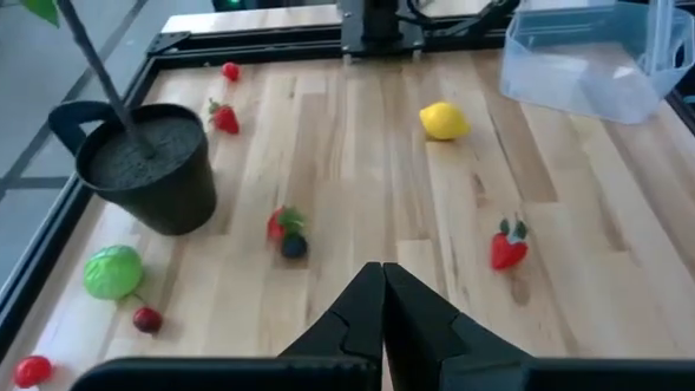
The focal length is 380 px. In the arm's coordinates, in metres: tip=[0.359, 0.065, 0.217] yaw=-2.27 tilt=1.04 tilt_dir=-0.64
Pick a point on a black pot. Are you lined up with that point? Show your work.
Black pot: at (170, 202)
Where the gripper would land if it went straight down: below the image
Gap right in the image ≈ -0.197 m
Gap up in the image ≈ 0.180 m
Image right, in the arm's axes = (cos(yaw), sin(yaw)) = (cos(-2.27), sin(-2.27)) = (-0.644, -0.765)
Image up, in the arm's axes = (-sin(yaw), cos(yaw)) = (0.765, -0.644)
Move = gap right * image right + gap up * image up = -0.197 * (-0.644, -0.765) + 0.180 * (0.765, -0.644) = (0.265, 0.035) m
New position = tip + move = (0.359, 0.065) + (0.265, 0.035) = (0.624, 0.100) m
Distance to move = sqrt(0.265^2 + 0.035^2) = 0.267 m
Lined up (within 0.02 m)? 0.267 >= 0.02, so no
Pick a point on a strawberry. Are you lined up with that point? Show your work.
Strawberry: at (509, 246)
Where the gripper would land if it went straight down: below the image
Gap right in the image ≈ 0.112 m
Gap up in the image ≈ 0.143 m
Image right, in the arm's axes = (cos(yaw), sin(yaw)) = (cos(-2.27), sin(-2.27)) = (-0.644, -0.765)
Image up, in the arm's axes = (-sin(yaw), cos(yaw)) = (0.765, -0.644)
Move = gap right * image right + gap up * image up = 0.112 * (-0.644, -0.765) + 0.143 * (0.765, -0.644) = (0.037, -0.178) m
New position = tip + move = (0.359, 0.065) + (0.037, -0.178) = (0.396, -0.113) m
Distance to move = sqrt(0.037^2 + (-0.178)^2) = 0.182 m
Lined up (within 0.02 m)? 0.182 >= 0.02, so no
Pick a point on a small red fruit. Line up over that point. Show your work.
Small red fruit: at (34, 367)
Where the gripper would land if it went straight down: below the image
Gap right in the image ≈ -0.295 m
Gap up in the image ≈ 0.046 m
Image right, in the arm's axes = (cos(yaw), sin(yaw)) = (cos(-2.27), sin(-2.27)) = (-0.644, -0.765)
Image up, in the arm's axes = (-sin(yaw), cos(yaw)) = (0.765, -0.644)
Move = gap right * image right + gap up * image up = -0.295 * (-0.644, -0.765) + 0.046 * (0.765, -0.644) = (0.225, 0.196) m
New position = tip + move = (0.359, 0.065) + (0.225, 0.196) = (0.584, 0.261) m
Distance to move = sqrt(0.225^2 + 0.196^2) = 0.298 m
Lined up before the move (within 0.02 m)? 0.298 >= 0.02, so no
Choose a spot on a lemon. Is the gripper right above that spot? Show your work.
Lemon: at (443, 119)
Where the gripper would land if it went straight down: below the image
Gap right in the image ≈ 0.076 m
Gap up in the image ≈ 0.315 m
Image right, in the arm's axes = (cos(yaw), sin(yaw)) = (cos(-2.27), sin(-2.27)) = (-0.644, -0.765)
Image up, in the arm's axes = (-sin(yaw), cos(yaw)) = (0.765, -0.644)
Move = gap right * image right + gap up * image up = 0.076 * (-0.644, -0.765) + 0.315 * (0.765, -0.644) = (0.192, -0.261) m
New position = tip + move = (0.359, 0.065) + (0.192, -0.261) = (0.551, -0.196) m
Distance to move = sqrt(0.192^2 + (-0.261)^2) = 0.324 m
Lined up (within 0.02 m)? 0.324 >= 0.02, so no
